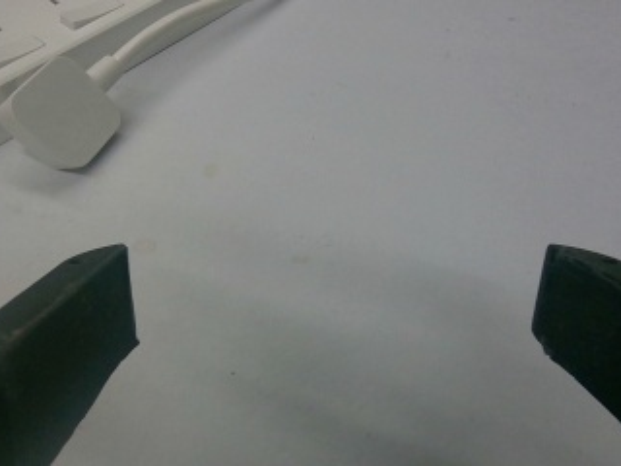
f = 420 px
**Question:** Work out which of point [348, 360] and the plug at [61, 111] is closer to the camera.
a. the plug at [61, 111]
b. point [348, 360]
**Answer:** b. point [348, 360]

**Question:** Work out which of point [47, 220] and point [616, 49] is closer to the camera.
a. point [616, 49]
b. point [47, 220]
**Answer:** b. point [47, 220]

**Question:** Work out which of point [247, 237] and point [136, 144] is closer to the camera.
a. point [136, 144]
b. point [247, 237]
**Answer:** b. point [247, 237]

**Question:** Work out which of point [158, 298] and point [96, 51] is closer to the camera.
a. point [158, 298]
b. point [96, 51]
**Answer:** a. point [158, 298]

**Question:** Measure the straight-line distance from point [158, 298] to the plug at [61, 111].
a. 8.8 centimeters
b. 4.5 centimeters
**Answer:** a. 8.8 centimeters

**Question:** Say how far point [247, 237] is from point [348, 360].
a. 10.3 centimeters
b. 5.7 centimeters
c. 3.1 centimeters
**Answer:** b. 5.7 centimeters

